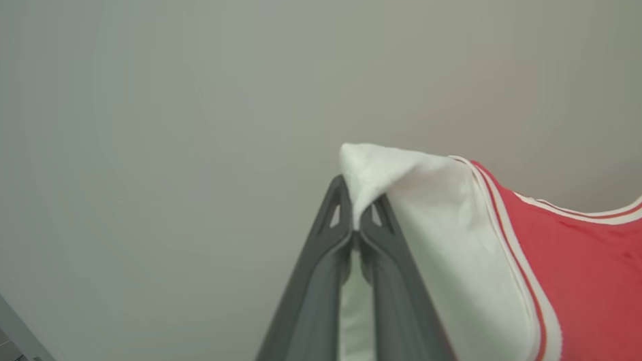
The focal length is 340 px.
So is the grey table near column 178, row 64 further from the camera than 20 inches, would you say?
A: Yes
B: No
B
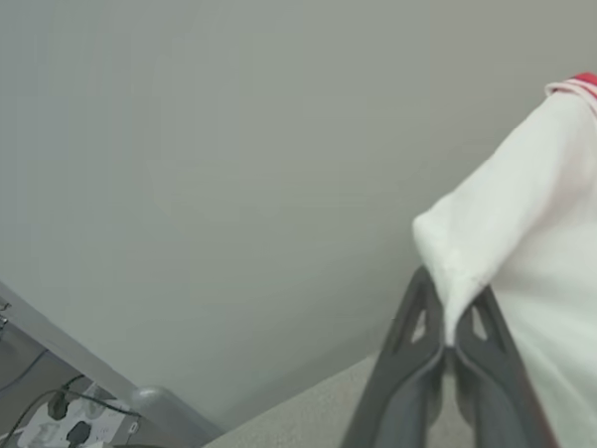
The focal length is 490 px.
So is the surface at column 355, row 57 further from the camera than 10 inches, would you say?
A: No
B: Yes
B
